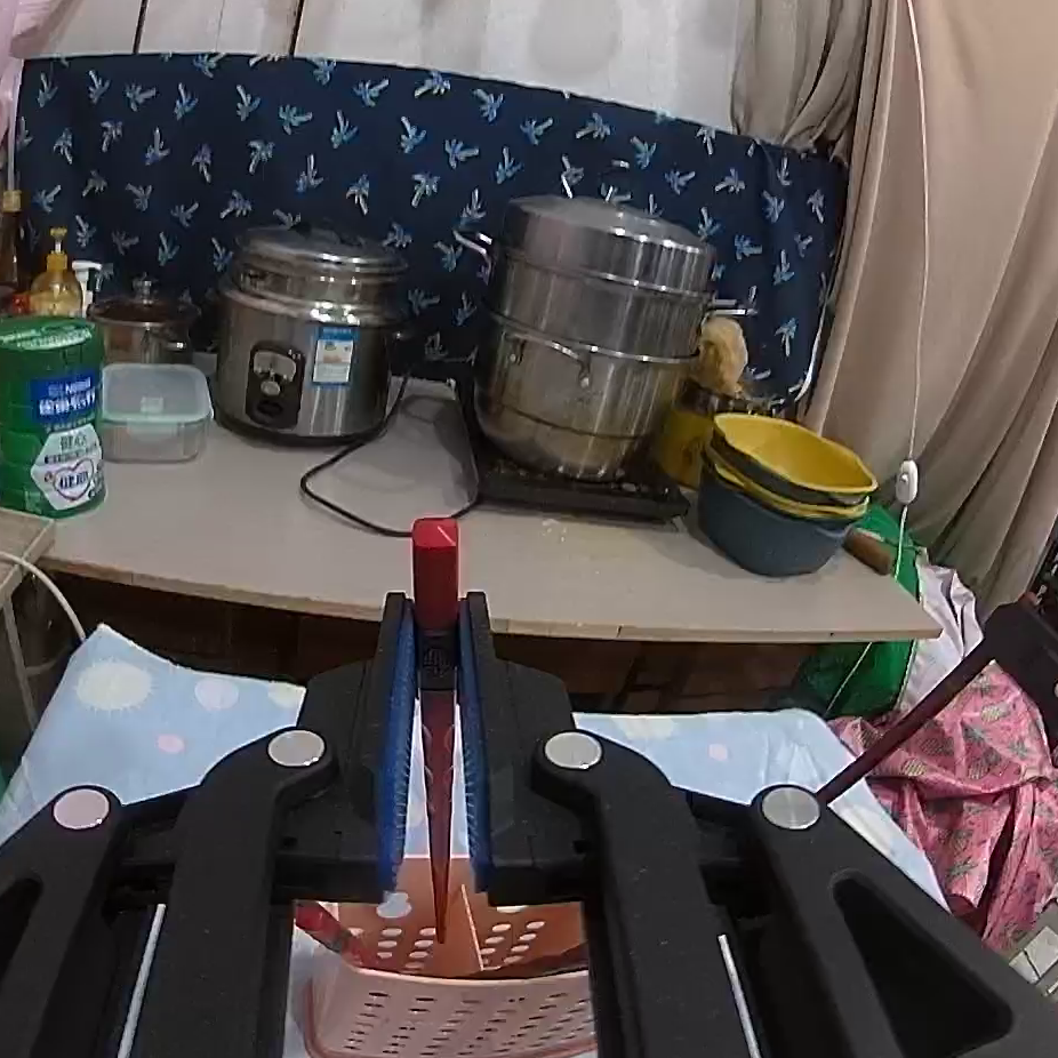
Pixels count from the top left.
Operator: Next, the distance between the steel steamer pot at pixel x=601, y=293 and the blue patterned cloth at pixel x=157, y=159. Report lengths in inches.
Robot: 29.5 in
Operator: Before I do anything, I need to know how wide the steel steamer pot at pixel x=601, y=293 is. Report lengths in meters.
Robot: 0.260 m
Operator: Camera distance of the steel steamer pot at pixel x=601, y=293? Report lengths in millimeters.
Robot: 764 mm
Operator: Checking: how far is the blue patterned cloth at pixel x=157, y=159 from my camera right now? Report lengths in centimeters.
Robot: 102.6 cm
